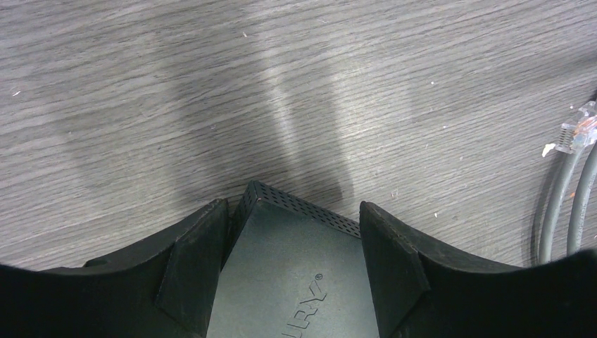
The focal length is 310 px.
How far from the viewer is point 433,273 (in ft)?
0.222

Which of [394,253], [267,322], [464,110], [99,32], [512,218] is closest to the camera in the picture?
[394,253]

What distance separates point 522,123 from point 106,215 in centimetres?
22.8

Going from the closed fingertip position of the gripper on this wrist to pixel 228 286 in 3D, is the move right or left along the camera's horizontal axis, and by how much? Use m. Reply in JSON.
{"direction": "left", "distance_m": 0.029}

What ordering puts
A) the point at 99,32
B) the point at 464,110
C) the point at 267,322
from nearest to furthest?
1. the point at 99,32
2. the point at 267,322
3. the point at 464,110

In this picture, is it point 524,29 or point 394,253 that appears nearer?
point 394,253

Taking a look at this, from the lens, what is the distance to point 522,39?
0.522ft

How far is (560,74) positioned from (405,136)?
0.101 meters

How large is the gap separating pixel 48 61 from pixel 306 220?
0.395 ft

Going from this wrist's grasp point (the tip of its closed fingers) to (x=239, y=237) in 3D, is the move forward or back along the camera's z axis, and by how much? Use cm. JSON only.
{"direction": "back", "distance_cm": 1.9}

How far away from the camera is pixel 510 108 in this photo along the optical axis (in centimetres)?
17.1

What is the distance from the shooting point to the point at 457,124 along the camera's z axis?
0.166 meters

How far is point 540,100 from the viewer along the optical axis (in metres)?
0.174

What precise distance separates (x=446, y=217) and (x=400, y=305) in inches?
4.50

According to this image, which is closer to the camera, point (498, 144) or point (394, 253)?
point (394, 253)

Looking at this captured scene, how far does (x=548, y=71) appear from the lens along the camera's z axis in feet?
0.555

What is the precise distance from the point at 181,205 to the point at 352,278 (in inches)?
3.53

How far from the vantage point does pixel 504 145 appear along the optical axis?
0.178m

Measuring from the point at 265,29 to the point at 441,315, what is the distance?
0.397 ft

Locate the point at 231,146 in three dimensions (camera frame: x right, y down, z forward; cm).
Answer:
(-3.1, -1.1, 14.2)

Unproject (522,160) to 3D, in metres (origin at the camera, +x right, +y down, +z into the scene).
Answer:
(0.138, -0.006, 0.185)

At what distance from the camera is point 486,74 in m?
0.161

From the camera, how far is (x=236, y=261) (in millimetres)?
133

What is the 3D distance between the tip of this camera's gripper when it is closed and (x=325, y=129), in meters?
0.042

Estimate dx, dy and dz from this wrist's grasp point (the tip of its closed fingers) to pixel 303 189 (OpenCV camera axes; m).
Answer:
(0.005, -0.009, 0.007)

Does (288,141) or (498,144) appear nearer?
(288,141)

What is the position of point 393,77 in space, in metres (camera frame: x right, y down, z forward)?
(0.047, -0.046, 0.150)
